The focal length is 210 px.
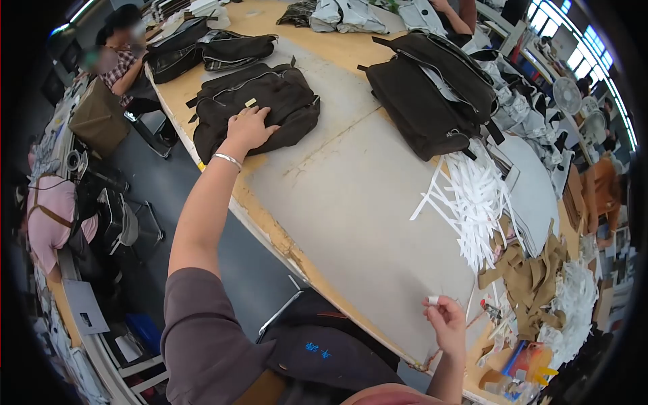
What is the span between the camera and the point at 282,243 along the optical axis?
1.257 ft

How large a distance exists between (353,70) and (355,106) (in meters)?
0.161

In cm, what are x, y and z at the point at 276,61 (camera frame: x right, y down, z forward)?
(-16.0, -43.9, 54.9)

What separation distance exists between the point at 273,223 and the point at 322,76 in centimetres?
43.4

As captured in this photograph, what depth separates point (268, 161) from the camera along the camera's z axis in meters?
0.443

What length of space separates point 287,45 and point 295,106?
39.6cm

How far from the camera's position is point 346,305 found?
0.342 meters

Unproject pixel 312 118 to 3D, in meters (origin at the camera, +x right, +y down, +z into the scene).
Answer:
(-0.029, -0.171, 0.423)

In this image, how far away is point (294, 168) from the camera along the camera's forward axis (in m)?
0.438

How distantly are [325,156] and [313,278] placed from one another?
0.841 ft

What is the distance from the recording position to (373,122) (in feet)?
1.613

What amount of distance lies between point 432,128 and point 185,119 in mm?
648

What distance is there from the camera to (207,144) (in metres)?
0.405

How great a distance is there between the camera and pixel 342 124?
481 mm

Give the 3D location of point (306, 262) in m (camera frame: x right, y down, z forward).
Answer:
(-0.037, 0.119, 0.375)

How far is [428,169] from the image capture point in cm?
46.2

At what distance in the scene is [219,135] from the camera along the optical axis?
392 mm

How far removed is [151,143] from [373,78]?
163.0 centimetres
